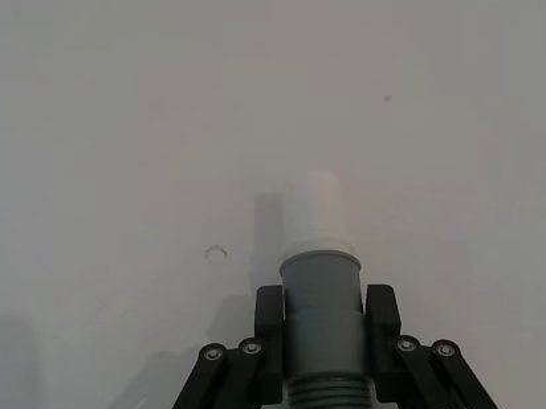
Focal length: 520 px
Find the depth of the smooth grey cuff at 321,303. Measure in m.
about 0.153 meters
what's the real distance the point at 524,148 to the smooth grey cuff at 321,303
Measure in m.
about 0.098 meters
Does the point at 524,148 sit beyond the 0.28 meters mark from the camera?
no
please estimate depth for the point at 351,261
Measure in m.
about 0.162 meters
